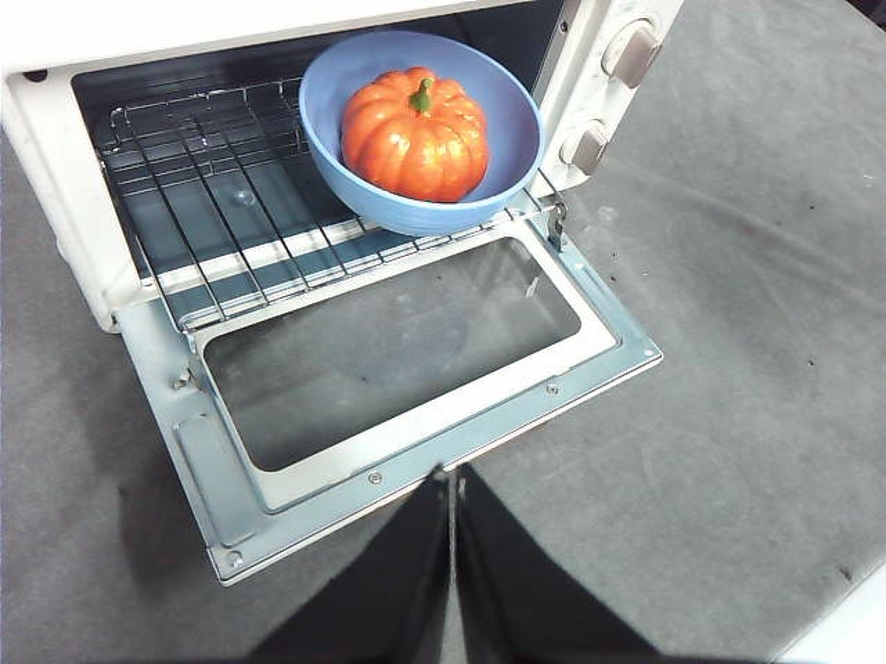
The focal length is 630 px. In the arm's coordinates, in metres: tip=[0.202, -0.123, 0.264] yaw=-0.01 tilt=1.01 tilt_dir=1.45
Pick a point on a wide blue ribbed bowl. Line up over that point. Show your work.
Wide blue ribbed bowl: pixel (352, 62)
Spot straight below the gripper: below the image
Error right in the image ≈ -0.045 m
Error up in the image ≈ 0.293 m
Image right, in the arm's axes = (cos(yaw), sin(yaw)) = (cos(-0.01), sin(-0.01)) = (1.000, -0.010)
Image up, in the arm's axes = (-sin(yaw), cos(yaw)) = (0.010, 1.000)
Move = error right × image right + error up × image up = -0.045 × (1.000, -0.010) + 0.293 × (0.010, 1.000) = (-0.042, 0.293) m
Target = tip + move = (0.202, -0.123) + (-0.042, 0.293) = (0.160, 0.170) m
Distance to move = √((-0.042)² + 0.293²) = 0.296 m
Already lined up (within 0.02 m)? 0.296 ≥ 0.02, so no
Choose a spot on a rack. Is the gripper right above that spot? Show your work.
Rack: pixel (236, 227)
Spot straight below the gripper: below the image
Error right in the image ≈ -0.114 m
Error up in the image ≈ 0.256 m
Image right, in the arm's axes = (cos(yaw), sin(yaw)) = (cos(-0.01), sin(-0.01)) = (1.000, -0.010)
Image up, in the arm's axes = (-sin(yaw), cos(yaw)) = (0.010, 1.000)
Move = error right × image right + error up × image up = -0.114 × (1.000, -0.010) + 0.256 × (0.010, 1.000) = (-0.111, 0.257) m
Target = tip + move = (0.202, -0.123) + (-0.111, 0.257) = (0.091, 0.134) m
Distance to move = √((-0.111)² + 0.257²) = 0.280 m
Lined up (within 0.02 m)? 0.280 ≥ 0.02, so no
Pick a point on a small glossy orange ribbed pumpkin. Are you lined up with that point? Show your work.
Small glossy orange ribbed pumpkin: pixel (413, 132)
Spot straight below the gripper: below the image
Error right in the image ≈ -0.007 m
Error up in the image ≈ 0.237 m
Image right, in the arm's axes = (cos(yaw), sin(yaw)) = (cos(-0.01), sin(-0.01)) = (1.000, -0.010)
Image up, in the arm's axes = (-sin(yaw), cos(yaw)) = (0.010, 1.000)
Move = error right × image right + error up × image up = -0.007 × (1.000, -0.010) + 0.237 × (0.010, 1.000) = (-0.005, 0.237) m
Target = tip + move = (0.202, -0.123) + (-0.005, 0.237) = (0.197, 0.114) m
Distance to move = √((-0.005)² + 0.237²) = 0.237 m
Lined up (within 0.02 m)? 0.237 ≥ 0.02, so no
